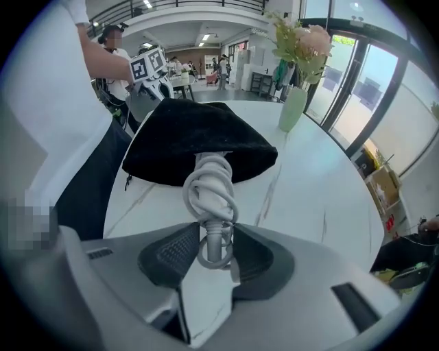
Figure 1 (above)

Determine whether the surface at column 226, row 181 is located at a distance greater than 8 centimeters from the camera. Yes
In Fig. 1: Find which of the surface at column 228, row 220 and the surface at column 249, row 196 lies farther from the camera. The surface at column 249, row 196
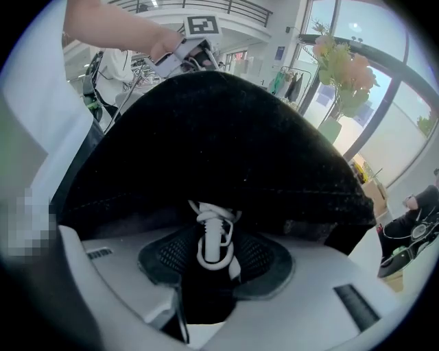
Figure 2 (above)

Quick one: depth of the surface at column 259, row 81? ~270.0 centimeters
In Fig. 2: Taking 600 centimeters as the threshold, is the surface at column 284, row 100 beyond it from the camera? No
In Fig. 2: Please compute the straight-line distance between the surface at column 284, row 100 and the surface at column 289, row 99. ~46.7 centimeters
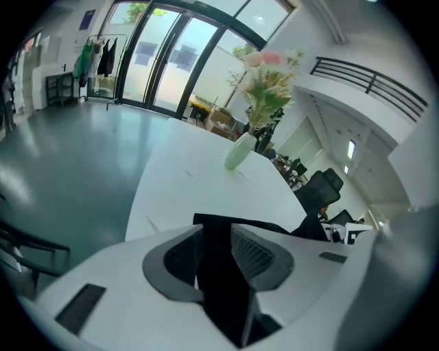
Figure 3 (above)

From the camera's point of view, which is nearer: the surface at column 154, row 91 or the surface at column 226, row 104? The surface at column 154, row 91
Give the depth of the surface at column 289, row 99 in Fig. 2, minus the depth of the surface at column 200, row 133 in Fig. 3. 148.2 centimeters
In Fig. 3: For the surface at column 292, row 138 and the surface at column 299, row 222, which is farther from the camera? The surface at column 292, row 138
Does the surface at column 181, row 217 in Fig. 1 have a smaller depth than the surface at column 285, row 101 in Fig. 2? Yes
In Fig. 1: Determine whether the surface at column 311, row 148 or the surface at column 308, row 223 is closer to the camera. The surface at column 308, row 223
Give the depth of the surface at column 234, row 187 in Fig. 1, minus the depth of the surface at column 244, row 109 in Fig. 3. -210.6 centimeters
